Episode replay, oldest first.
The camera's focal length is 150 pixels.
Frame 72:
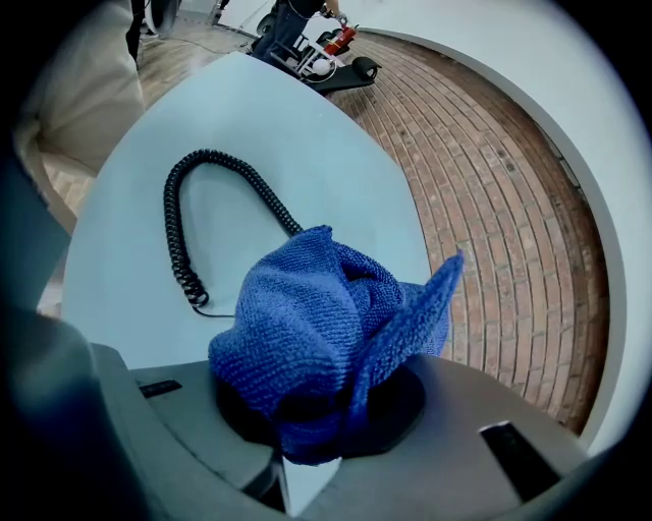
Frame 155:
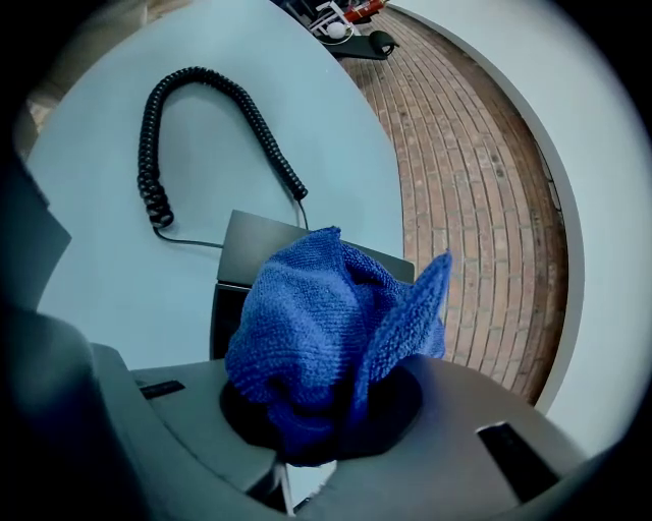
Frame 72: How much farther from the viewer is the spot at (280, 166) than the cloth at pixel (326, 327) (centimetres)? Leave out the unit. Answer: 9.8
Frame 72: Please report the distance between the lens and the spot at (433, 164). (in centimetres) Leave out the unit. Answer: 54.6
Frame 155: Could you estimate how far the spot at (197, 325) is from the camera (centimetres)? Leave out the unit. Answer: 8.9
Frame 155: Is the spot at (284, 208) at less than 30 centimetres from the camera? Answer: Yes
